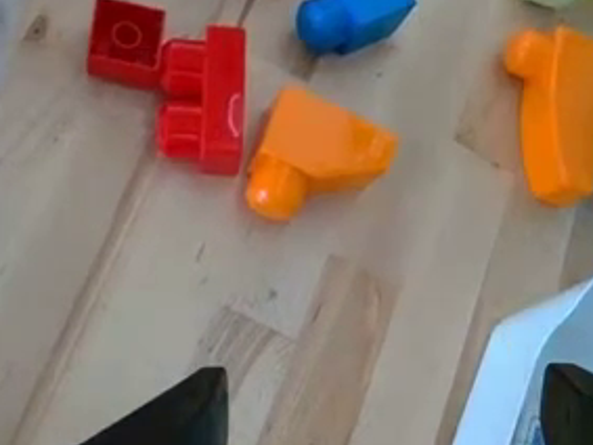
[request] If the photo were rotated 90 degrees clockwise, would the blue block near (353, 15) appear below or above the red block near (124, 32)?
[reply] Below
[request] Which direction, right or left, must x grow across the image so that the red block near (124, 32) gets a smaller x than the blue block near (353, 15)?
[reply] Right
